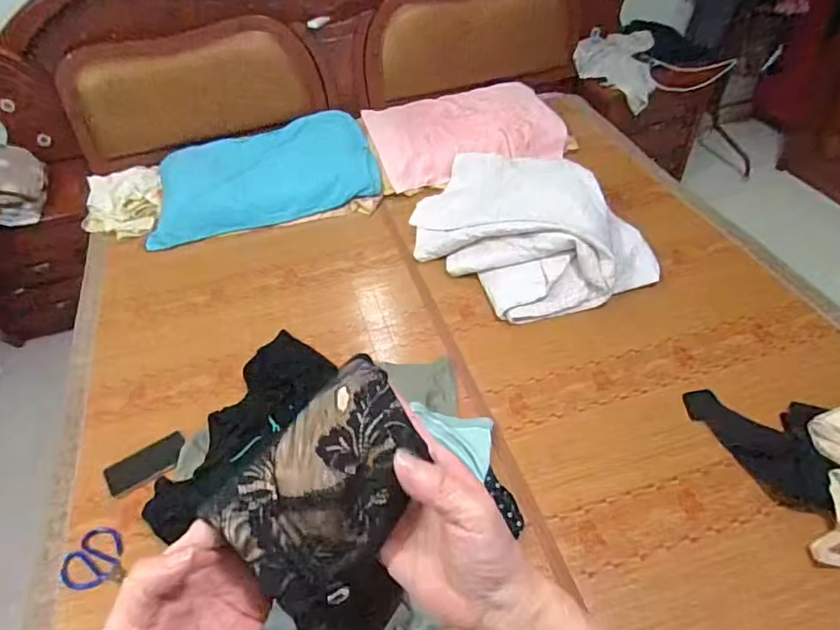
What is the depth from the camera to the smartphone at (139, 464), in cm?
112.0
